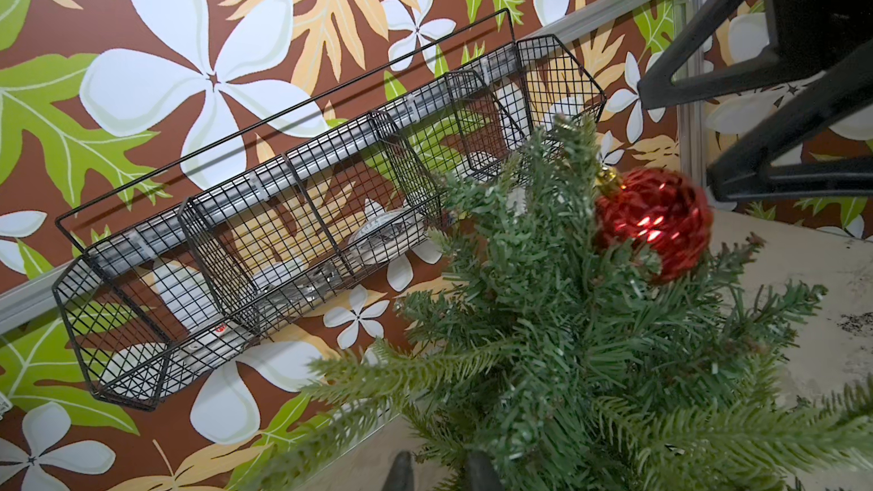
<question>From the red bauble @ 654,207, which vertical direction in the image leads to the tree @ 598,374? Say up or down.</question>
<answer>Down</answer>
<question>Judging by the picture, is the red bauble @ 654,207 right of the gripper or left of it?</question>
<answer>Right</answer>
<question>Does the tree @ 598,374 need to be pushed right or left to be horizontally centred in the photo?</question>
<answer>Left</answer>
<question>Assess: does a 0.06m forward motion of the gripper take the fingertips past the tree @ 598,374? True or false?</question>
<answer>False</answer>
